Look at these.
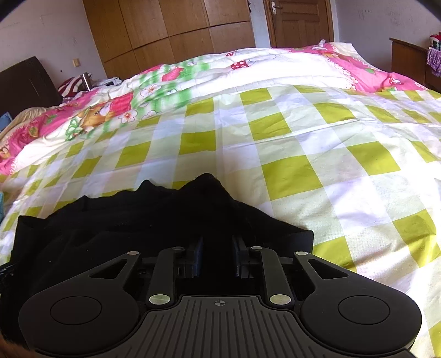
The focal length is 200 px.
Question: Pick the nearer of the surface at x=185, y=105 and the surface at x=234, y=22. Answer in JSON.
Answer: {"value": "surface at x=185, y=105"}

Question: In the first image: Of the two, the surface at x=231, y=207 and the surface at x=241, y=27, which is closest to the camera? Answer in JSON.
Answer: {"value": "surface at x=231, y=207"}

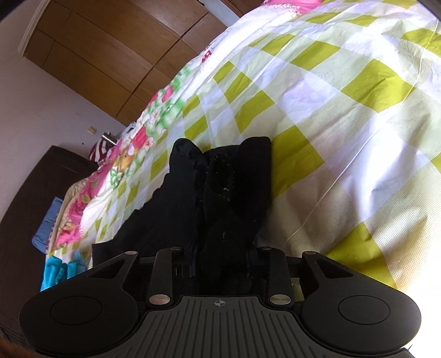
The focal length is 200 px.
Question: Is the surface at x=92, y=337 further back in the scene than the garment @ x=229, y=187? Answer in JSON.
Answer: {"value": false}

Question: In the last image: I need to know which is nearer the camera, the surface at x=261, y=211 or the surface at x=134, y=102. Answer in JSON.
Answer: {"value": "surface at x=261, y=211"}

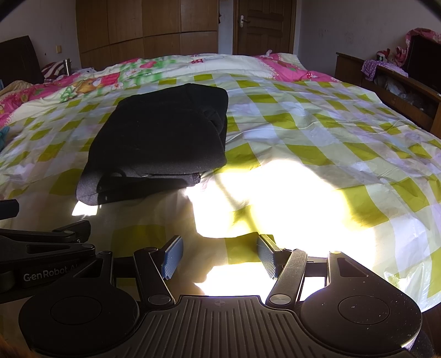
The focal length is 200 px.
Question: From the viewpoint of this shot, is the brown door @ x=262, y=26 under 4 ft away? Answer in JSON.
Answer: {"value": false}

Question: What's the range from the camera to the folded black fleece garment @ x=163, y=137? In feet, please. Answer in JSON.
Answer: {"value_ft": 0.7}

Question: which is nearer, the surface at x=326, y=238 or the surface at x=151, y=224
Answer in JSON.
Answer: {"value": "surface at x=326, y=238"}

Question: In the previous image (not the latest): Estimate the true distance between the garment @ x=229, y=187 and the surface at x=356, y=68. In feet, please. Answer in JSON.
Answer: {"value_ft": 0.5}

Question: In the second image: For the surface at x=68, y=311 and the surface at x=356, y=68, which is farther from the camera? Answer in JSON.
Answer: {"value": "surface at x=356, y=68"}

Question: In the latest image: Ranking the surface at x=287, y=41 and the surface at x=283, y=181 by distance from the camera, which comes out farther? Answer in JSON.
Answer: {"value": "surface at x=287, y=41"}

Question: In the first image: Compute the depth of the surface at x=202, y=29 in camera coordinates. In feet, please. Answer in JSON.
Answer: {"value_ft": 5.0}

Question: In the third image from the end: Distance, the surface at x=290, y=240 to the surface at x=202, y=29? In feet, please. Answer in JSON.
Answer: {"value_ft": 6.9}

